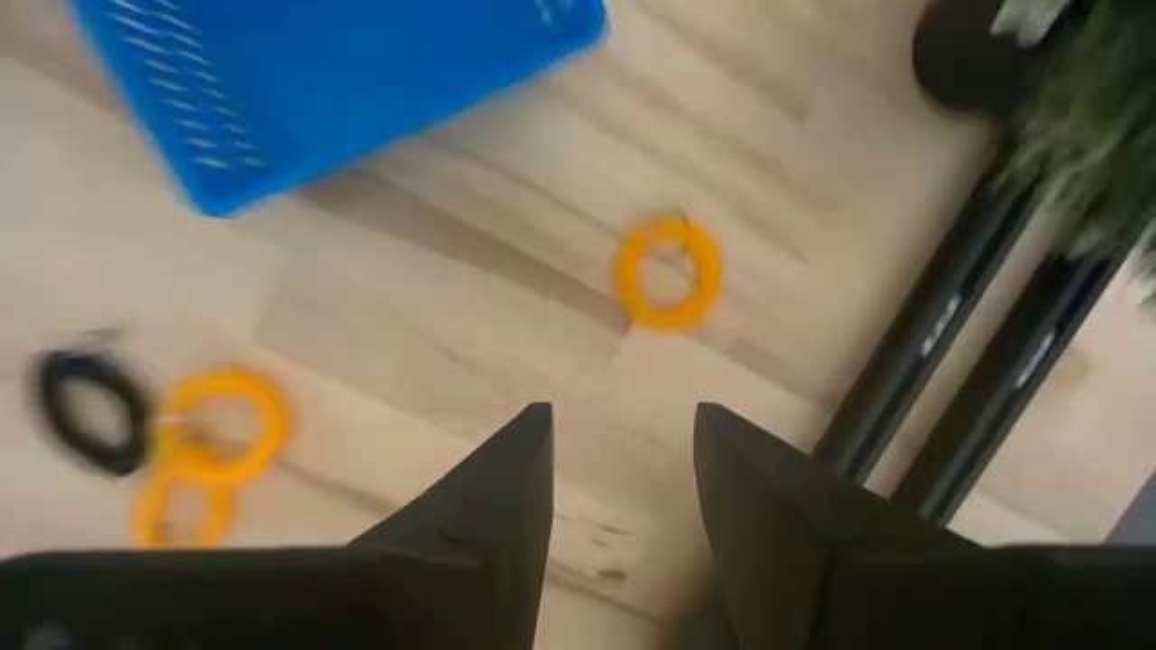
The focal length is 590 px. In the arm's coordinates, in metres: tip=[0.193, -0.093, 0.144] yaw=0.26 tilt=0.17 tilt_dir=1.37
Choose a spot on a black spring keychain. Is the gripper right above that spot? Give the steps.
Black spring keychain: pixel (62, 367)
Spot straight below the gripper: (568, 295)
Error right in the picture ≈ -0.220 m
Error up in the picture ≈ -0.027 m
Picture right, in the arm's axes = (cos(yaw), sin(yaw)) = (cos(0.26), sin(0.26)) = (0.966, 0.257)
Picture up, in the arm's axes = (-sin(yaw), cos(yaw)) = (-0.257, 0.966)
Move = error right × picture right + error up × picture up = -0.220 × (0.966, 0.257) + (-0.027) × (-0.257, 0.966) = (-0.206, -0.083) m
New position = tip + move = (0.193, -0.093) + (-0.206, -0.083) = (-0.013, -0.176) m
Distance to move = √((-0.206)² + (-0.083)²) = 0.222 m
Lined up (within 0.02 m)? 0.222 ≥ 0.02, so no
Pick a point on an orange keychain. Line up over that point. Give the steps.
Orange keychain: pixel (672, 232)
Spot straight below the gripper: (568, 295)
Error right in the picture ≈ 0.048 m
Error up in the picture ≈ 0.029 m
Picture right, in the arm's axes = (cos(yaw), sin(yaw)) = (cos(0.26), sin(0.26)) = (0.966, 0.257)
Picture up, in the arm's axes = (-sin(yaw), cos(yaw)) = (-0.257, 0.966)
Move = error right × picture right + error up × picture up = 0.048 × (0.966, 0.257) + 0.029 × (-0.257, 0.966) = (0.039, 0.040) m
New position = tip + move = (0.193, -0.093) + (0.039, 0.040) = (0.232, -0.053) m
Distance to move = √(0.039² + 0.040²) = 0.056 m
Lined up before moving (within 0.02 m)? 0.056 ≥ 0.02, so no
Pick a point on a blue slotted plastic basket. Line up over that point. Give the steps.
Blue slotted plastic basket: pixel (275, 87)
Spot straight below the gripper: (568, 295)
Error right in the picture ≈ -0.121 m
Error up in the picture ≈ 0.088 m
Picture right, in the arm's axes = (cos(yaw), sin(yaw)) = (cos(0.26), sin(0.26)) = (0.966, 0.257)
Picture up, in the arm's axes = (-sin(yaw), cos(yaw)) = (-0.257, 0.966)
Move = error right × picture right + error up × picture up = -0.121 × (0.966, 0.257) + 0.088 × (-0.257, 0.966) = (-0.140, 0.054) m
New position = tip + move = (0.193, -0.093) + (-0.140, 0.054) = (0.053, -0.039) m
Distance to move = √((-0.140)² + 0.054²) = 0.150 m
Lined up before moving (within 0.02 m)? 0.150 ≥ 0.02, so no
